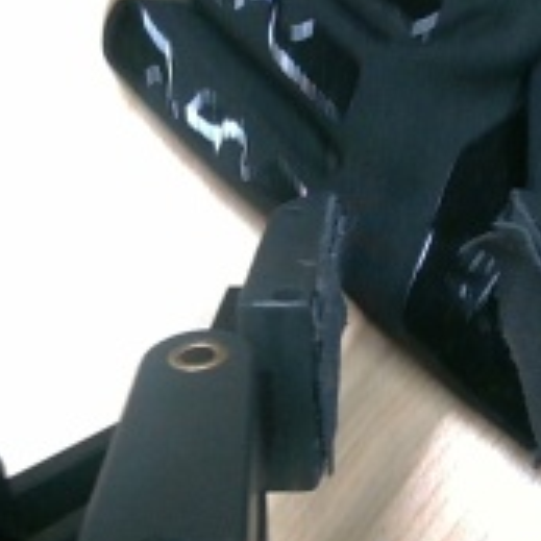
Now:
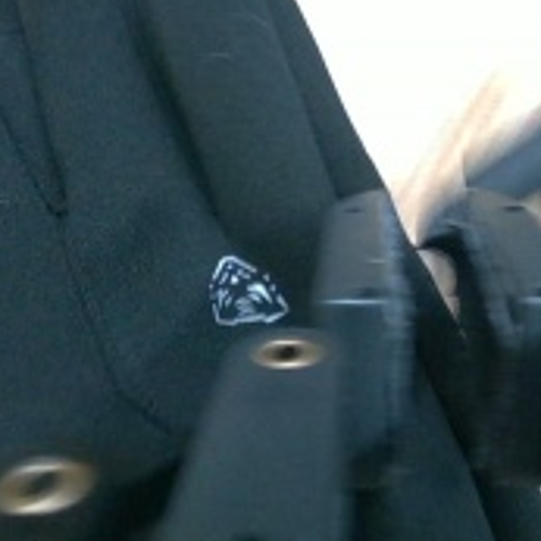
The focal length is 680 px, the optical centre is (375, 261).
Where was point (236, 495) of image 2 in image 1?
on the gripper
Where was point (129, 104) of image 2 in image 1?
out of view
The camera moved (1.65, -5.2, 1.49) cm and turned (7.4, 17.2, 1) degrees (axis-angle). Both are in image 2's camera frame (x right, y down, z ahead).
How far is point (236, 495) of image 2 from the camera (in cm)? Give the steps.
In image 1: it moves with the camera, so can't triangulate
Estimated depth ≈ 5.6 cm
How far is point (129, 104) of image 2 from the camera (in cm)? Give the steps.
In image 1: out of view, so can't triangulate
Estimated depth ≈ 17.5 cm
